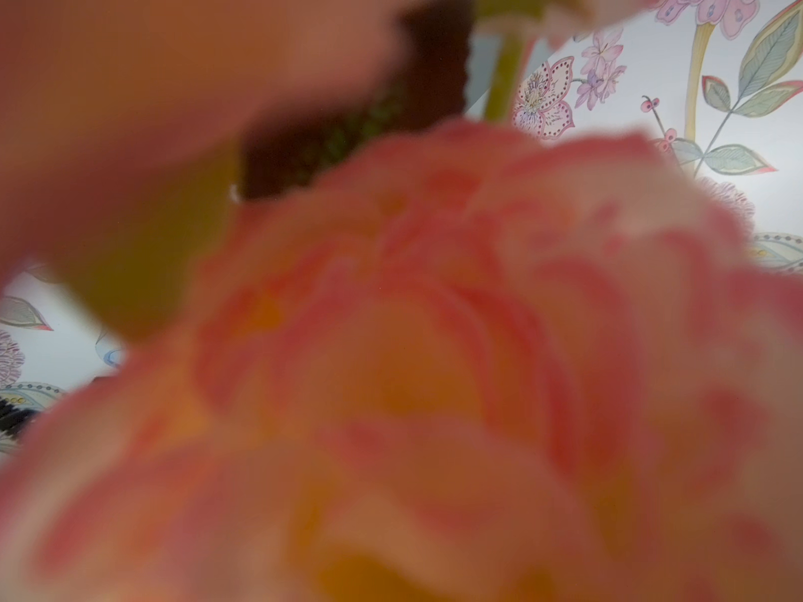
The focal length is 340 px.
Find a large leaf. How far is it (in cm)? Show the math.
Location: (778, 46)
Endpoints: (759, 33), (795, 64)
Apparent span = sqrt((795 - 759)**2 + (64 - 33)**2) = 48 px
Actual span ~ 4.7 cm
Distance = focal length * actual span / apparent span = 340 * 4.7 / 48 = 33.3 cm
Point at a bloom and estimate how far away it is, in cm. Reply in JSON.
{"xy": [540, 114], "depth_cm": 57.6}
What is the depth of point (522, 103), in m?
0.606
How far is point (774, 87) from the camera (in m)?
0.346
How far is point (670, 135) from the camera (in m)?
0.424
